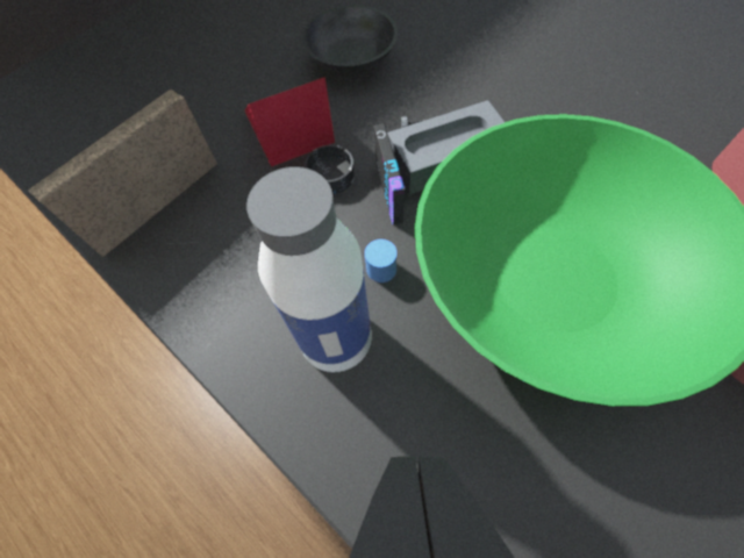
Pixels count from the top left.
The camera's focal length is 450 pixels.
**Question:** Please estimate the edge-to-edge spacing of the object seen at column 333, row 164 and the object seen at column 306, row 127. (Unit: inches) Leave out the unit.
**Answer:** 0.5

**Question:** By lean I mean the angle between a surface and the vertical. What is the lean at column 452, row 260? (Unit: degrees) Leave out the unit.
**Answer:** 48

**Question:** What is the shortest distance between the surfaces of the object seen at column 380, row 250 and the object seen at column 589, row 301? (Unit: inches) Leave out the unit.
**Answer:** 0.9

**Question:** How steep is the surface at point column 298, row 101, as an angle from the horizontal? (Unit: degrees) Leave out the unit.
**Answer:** 90

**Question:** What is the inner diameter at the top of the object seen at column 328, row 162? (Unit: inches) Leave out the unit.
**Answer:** 1.3

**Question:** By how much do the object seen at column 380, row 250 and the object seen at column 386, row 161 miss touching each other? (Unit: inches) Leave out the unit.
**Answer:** 1.0

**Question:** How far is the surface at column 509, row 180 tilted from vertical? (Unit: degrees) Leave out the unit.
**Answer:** 45

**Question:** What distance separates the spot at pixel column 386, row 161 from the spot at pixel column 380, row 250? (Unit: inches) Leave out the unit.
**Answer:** 2.4

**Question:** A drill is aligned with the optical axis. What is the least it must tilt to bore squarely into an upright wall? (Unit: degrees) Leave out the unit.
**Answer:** 62

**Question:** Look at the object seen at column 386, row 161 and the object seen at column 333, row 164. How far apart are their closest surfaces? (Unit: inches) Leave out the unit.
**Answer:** 0.7

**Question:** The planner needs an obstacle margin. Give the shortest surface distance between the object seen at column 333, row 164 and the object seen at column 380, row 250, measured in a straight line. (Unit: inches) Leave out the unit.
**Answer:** 2.4

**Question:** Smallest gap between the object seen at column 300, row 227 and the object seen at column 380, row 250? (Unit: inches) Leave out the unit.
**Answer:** 0.9

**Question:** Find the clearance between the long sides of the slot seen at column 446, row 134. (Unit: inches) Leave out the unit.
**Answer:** 0.8

